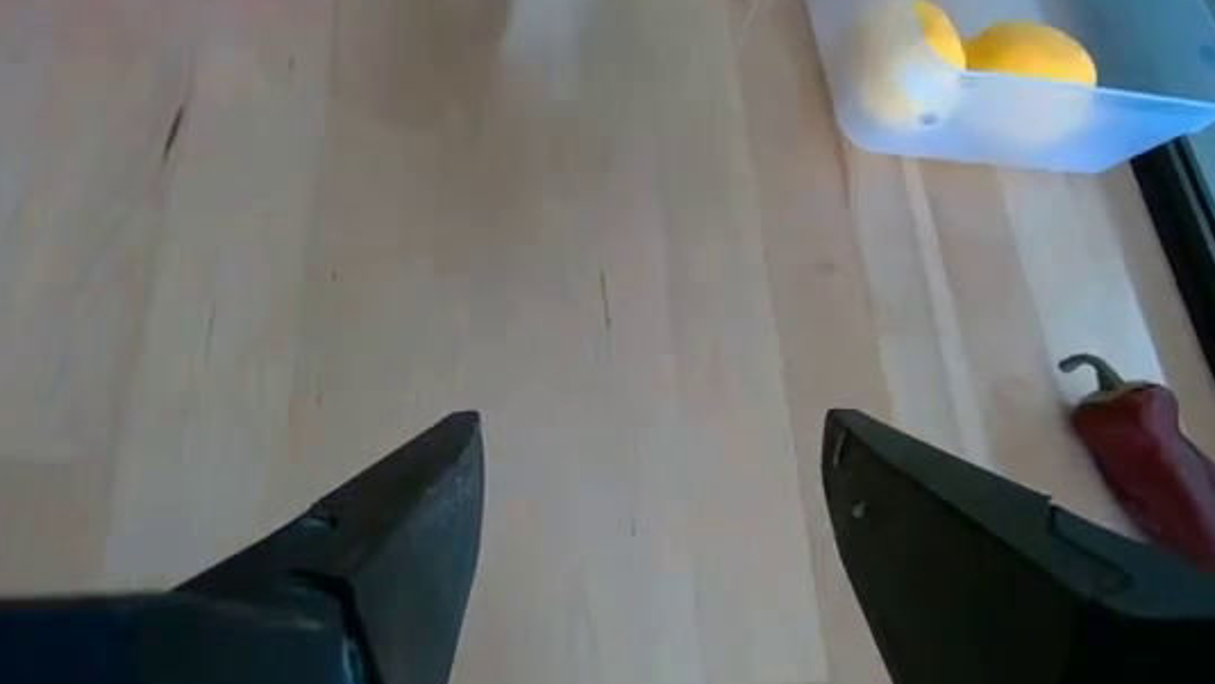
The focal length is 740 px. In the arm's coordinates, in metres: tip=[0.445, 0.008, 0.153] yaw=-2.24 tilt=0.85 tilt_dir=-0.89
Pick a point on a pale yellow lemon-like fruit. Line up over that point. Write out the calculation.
Pale yellow lemon-like fruit: pixel (905, 64)
Spot straight below the gripper: (496, 583)
Offset right in the image ≈ 0.155 m
Offset up in the image ≈ 0.208 m
Image right, in the arm's axes = (cos(yaw), sin(yaw)) = (cos(-2.24), sin(-2.24)) = (-0.620, -0.784)
Image up, in the arm's axes = (-sin(yaw), cos(yaw)) = (0.784, -0.620)
Move = offset right · image right + offset up · image up = 0.155 · (-0.620, -0.784) + 0.208 · (0.784, -0.620) = (0.067, -0.250) m
Goal = tip + move = (0.445, 0.008) + (0.067, -0.250) = (0.512, -0.242) m
Distance to move = √(0.067² + (-0.250)²) = 0.259 m
Lined up before the move (within 0.02 m)? 0.259 ≥ 0.02, so no
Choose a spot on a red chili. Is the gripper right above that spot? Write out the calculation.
Red chili: pixel (1172, 489)
Spot straight below the gripper: (496, 583)
Offset right in the image ≈ 0.268 m
Offset up in the image ≈ 0.041 m
Image right, in the arm's axes = (cos(yaw), sin(yaw)) = (cos(-2.24), sin(-2.24)) = (-0.620, -0.784)
Image up, in the arm's axes = (-sin(yaw), cos(yaw)) = (0.784, -0.620)
Move = offset right · image right + offset up · image up = 0.268 · (-0.620, -0.784) + 0.041 · (0.784, -0.620) = (-0.134, -0.236) m
Goal = tip + move = (0.445, 0.008) + (-0.134, -0.236) = (0.311, -0.228) m
Distance to move = √((-0.134)² + (-0.236)²) = 0.271 m
Lined up (within 0.02 m)? 0.271 ≥ 0.02, so no
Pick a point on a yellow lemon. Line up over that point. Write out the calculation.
Yellow lemon: pixel (1020, 46)
Spot straight below the gripper: (496, 583)
Offset right in the image ≈ 0.231 m
Offset up in the image ≈ 0.244 m
Image right, in the arm's axes = (cos(yaw), sin(yaw)) = (cos(-2.24), sin(-2.24)) = (-0.620, -0.784)
Image up, in the arm's axes = (-sin(yaw), cos(yaw)) = (0.784, -0.620)
Move = offset right · image right + offset up · image up = 0.231 · (-0.620, -0.784) + 0.244 · (0.784, -0.620) = (0.048, -0.332) m
Goal = tip + move = (0.445, 0.008) + (0.048, -0.332) = (0.493, -0.324) m
Distance to move = √(0.048² + (-0.332)²) = 0.335 m
Lined up before the move (within 0.02 m)? 0.335 ≥ 0.02, so no
